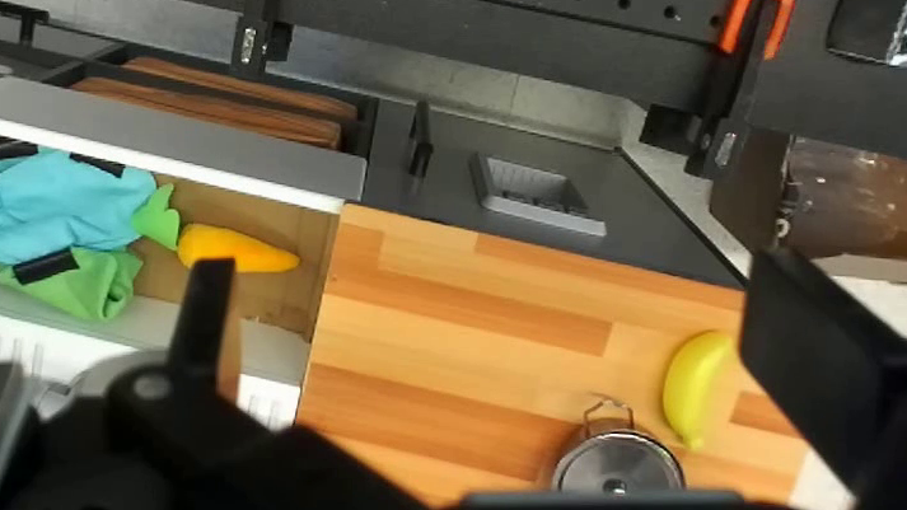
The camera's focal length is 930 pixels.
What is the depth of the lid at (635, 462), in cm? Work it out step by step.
Physical size ~ 8.9 cm
Edge pixels: (560, 462), (677, 462)
Size in pixels = 677 - 560 = 117 px
Depth = focal length * physical size / size in pixels = 930 * 8.9 / 117 = 70.7 cm
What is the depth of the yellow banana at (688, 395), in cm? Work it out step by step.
Physical size ~ 8.3 cm
Edge pixels: (676, 431), (712, 330)
Size in pixels = sqrt((712 - 676)**2 + (431 - 330)**2) = 107 px
Depth = focal length * physical size / size in pixels = 930 * 8.3 / 107 = 72.1 cm
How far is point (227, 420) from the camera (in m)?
0.105
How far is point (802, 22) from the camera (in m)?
0.544
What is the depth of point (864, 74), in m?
0.549
